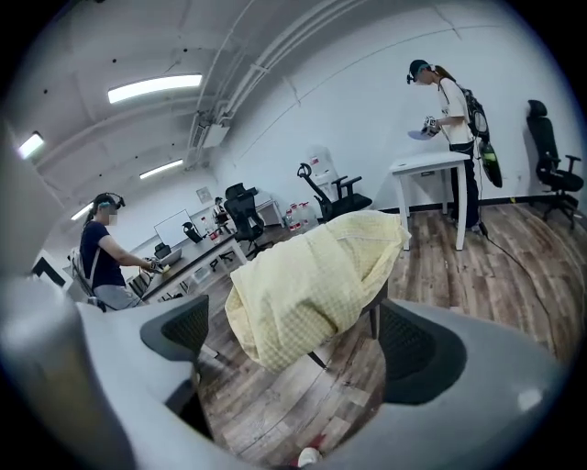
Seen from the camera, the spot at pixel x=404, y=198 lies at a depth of 883 mm.
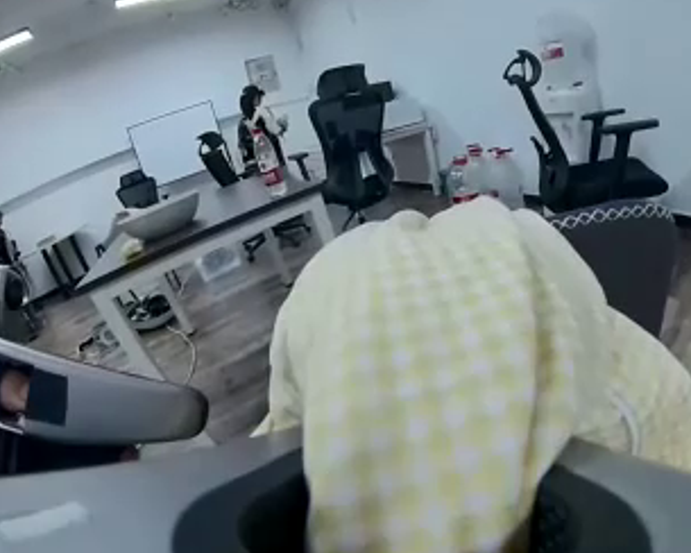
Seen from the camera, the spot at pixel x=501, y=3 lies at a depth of 1725 mm.
